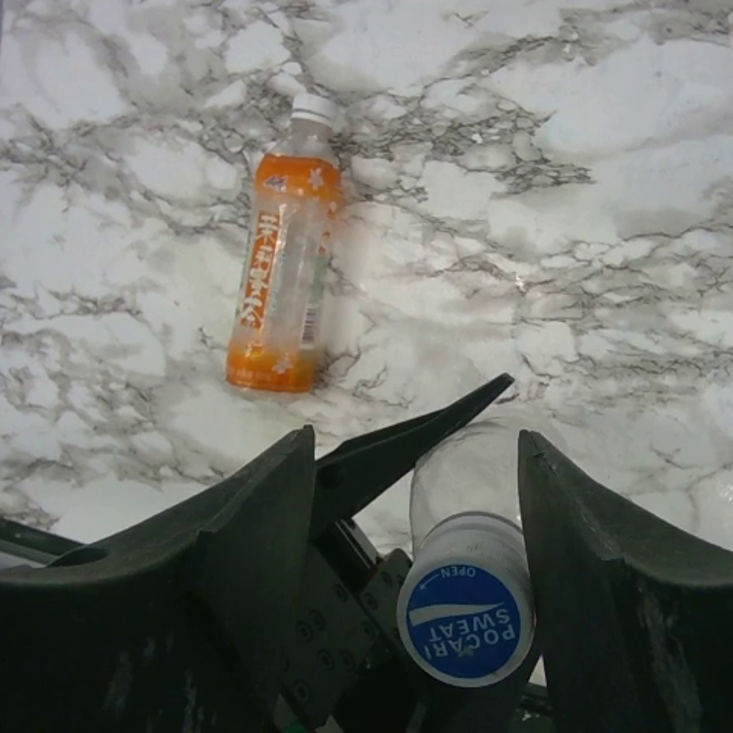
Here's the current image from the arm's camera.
<question>If this photo were flipped upside down, would the cap at (464, 614) appear below the bottle at (275, 344)?</question>
<answer>no</answer>
<question>Does reaching the bottle at (275, 344) with the camera take a longer move than reaching the cap at (464, 614)?</question>
<answer>yes</answer>
<question>If the bottle at (275, 344) were in the middle of the frame, which direction, left or right, would the camera turn to put the cap at (464, 614) there instead?</question>
<answer>right</answer>
<question>In this photo, which edge of the cap at (464, 614) faces toward the bottle at (275, 344): right or left?</question>
<answer>left</answer>
